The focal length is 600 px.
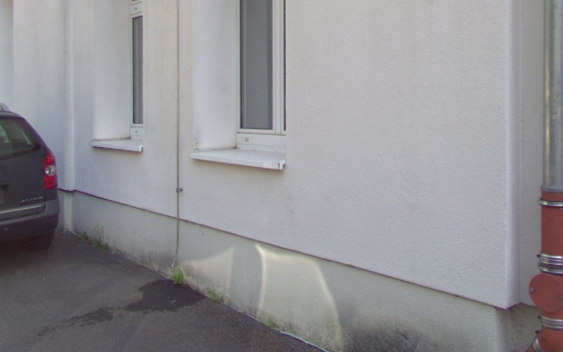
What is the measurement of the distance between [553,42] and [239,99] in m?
2.79

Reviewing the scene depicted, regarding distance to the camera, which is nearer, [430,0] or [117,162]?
[430,0]

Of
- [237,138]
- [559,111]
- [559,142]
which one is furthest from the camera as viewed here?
[237,138]

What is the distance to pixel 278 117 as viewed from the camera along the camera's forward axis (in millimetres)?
4529

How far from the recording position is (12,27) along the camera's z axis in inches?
370

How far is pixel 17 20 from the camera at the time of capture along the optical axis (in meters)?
8.12

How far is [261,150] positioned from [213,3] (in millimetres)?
1207

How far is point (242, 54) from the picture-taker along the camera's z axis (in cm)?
488

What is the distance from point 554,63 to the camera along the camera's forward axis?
2645 millimetres

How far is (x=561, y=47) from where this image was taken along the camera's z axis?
2595mm

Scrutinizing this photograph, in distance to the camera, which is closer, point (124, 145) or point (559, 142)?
point (559, 142)

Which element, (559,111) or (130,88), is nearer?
(559,111)

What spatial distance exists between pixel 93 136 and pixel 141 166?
1.17 m

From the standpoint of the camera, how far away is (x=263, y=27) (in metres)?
5.15

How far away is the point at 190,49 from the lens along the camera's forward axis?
469cm

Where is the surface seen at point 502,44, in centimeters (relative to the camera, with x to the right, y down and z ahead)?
(101, -58, 266)

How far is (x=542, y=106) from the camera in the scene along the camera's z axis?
2702mm

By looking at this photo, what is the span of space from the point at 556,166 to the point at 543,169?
0.57 ft

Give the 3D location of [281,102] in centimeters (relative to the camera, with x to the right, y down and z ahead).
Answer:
(0, -54, 447)

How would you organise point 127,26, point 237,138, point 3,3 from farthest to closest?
1. point 3,3
2. point 127,26
3. point 237,138

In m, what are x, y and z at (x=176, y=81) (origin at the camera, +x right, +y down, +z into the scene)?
(-0.84, -0.74, 4.81)

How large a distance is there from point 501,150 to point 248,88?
2.74 m

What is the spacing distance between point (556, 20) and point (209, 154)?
2.70m
